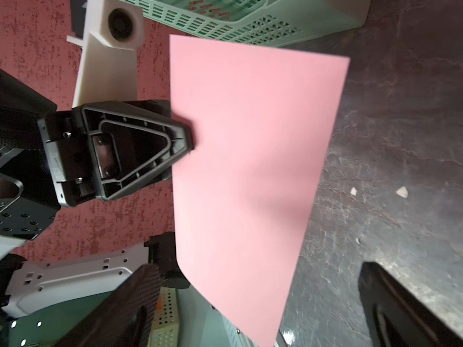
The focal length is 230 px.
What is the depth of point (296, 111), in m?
0.101
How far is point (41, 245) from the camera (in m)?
0.635
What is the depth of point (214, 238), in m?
0.154
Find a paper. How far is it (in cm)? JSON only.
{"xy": [256, 97], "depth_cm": 11.2}
